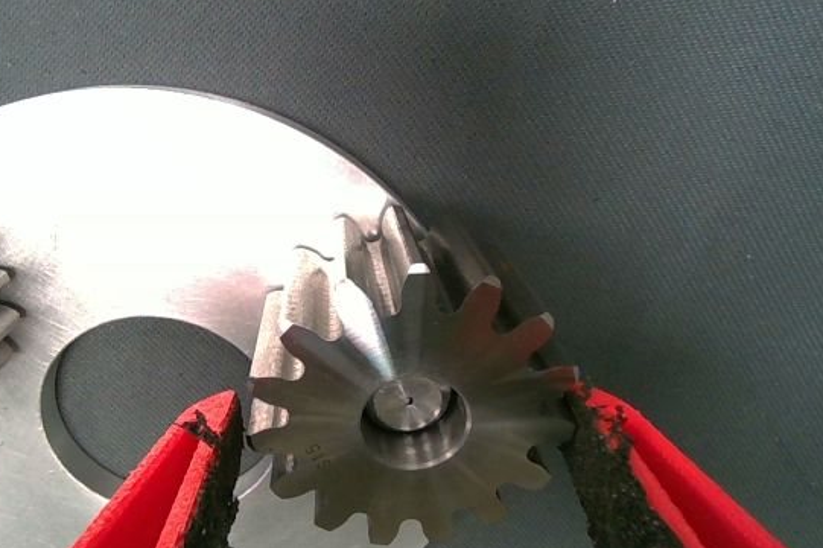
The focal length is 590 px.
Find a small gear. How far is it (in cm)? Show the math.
Location: (397, 408)
Edge pixels: (267, 306), (542, 486)
Size in the image = √((542 − 267)² + (486 − 306)²) = 329 px
Actual size ≈ 5.3 cm
Distance from the camera = focal length × actual size ÷ size in the image = 590 × 5.3 ÷ 329 = 9.5 cm
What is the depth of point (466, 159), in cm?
11.4
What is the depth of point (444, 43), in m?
0.106
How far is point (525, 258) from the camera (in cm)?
12.2
